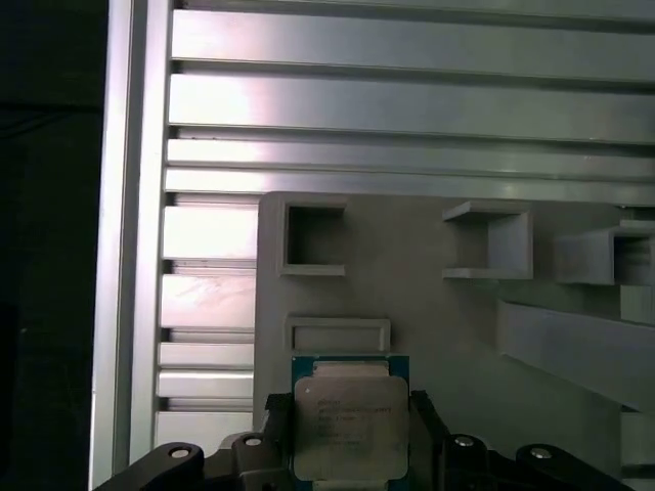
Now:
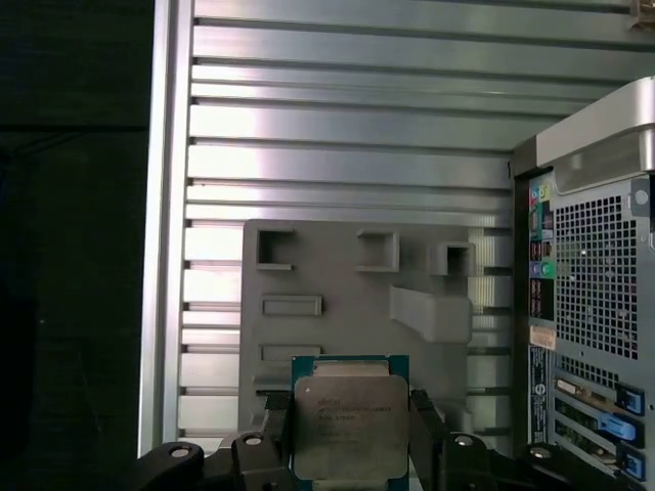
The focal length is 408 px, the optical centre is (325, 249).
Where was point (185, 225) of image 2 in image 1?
[164, 202]
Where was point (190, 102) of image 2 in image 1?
[175, 6]
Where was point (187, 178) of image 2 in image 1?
[168, 127]
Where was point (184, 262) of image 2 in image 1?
[163, 262]
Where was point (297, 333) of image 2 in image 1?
hidden
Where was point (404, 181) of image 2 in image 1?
[517, 133]
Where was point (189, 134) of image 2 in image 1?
[173, 56]
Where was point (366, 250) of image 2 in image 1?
[461, 242]
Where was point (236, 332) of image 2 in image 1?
[248, 377]
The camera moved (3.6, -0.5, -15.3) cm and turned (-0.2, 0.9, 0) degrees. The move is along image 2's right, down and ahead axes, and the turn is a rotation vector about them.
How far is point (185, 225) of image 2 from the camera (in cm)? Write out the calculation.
In image 1: (164, 202)
Lens distortion: small
Corrected for the turn = (164, 202) rotated by (0.2, -0.9, 0) degrees = (156, 200)
Shift in x = 156 - 185 = -29 px
Pixels from centre = 156 - 325 = -169 px
Depth = (focal length * move right - pixels from centre * move ahead) / shift = (408 * 3.6 - (-169) * (-15.3)) / (-29) = (1468.8 - 2585.7) / (-29) = -1116.9 / (-29) = 38.5 cm
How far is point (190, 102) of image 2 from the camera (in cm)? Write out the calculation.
In image 1: (175, 6)
Lens distortion: small
Corrected for the turn = (175, 6) rotated by (0.2, -0.9, 0) degrees = (167, 3)
Shift in y = 3 - 102 = -99 px
Pixels from centre = 3 - 249 = -246 px
Depth = (focal length * move down - pixels from centre * move ahead) / shift = (408 * (-0.5) - (-246) * (-15.3)) / (-99) = (-204 - 3763.8) / (-99) = -3967.8 / (-99) = 40.1 cm
